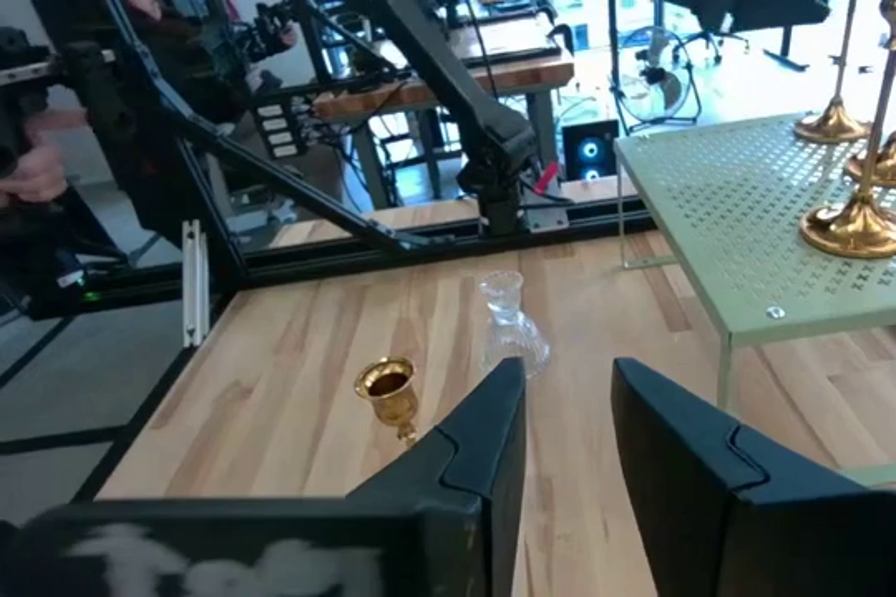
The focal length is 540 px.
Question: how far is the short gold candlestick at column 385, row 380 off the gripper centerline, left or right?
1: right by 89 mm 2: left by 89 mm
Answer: 2

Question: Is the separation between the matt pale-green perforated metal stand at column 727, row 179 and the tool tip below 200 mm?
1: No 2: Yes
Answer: 1

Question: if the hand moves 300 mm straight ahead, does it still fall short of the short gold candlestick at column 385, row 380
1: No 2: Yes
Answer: 1

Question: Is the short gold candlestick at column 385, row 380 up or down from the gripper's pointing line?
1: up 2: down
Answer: 2

